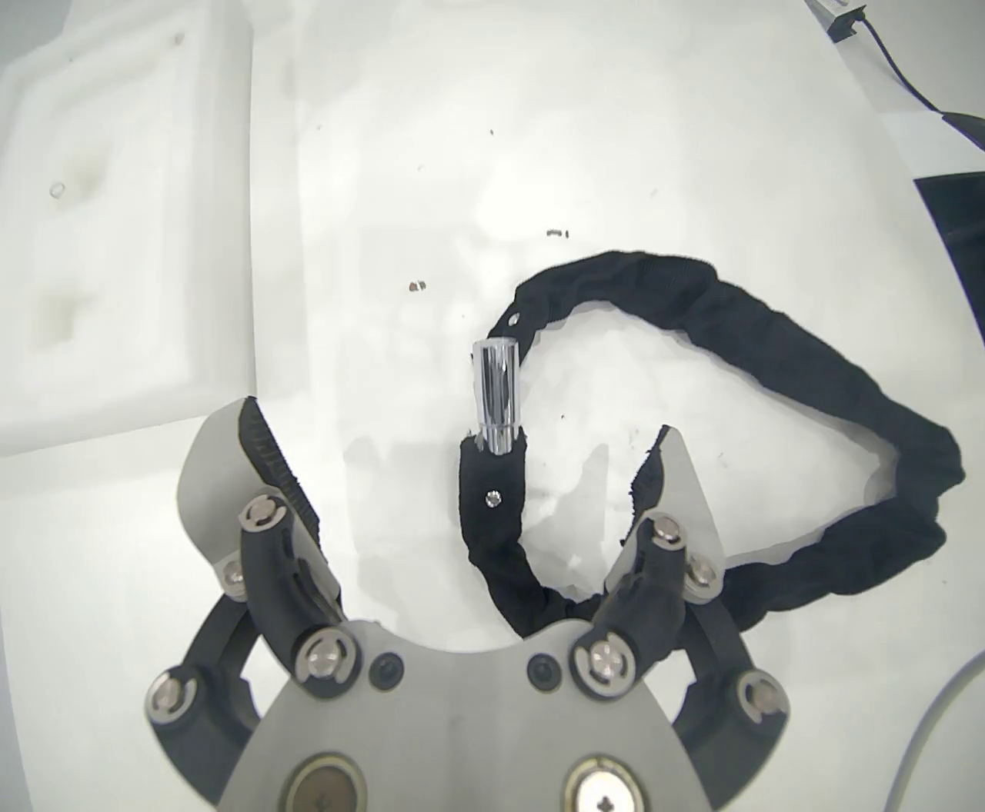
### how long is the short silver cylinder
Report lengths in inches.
1.9 inches.

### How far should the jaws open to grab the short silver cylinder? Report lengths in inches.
0.7 inches.

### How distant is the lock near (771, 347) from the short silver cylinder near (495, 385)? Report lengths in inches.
4.9 inches.

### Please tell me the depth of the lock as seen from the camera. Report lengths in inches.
6.2 inches.

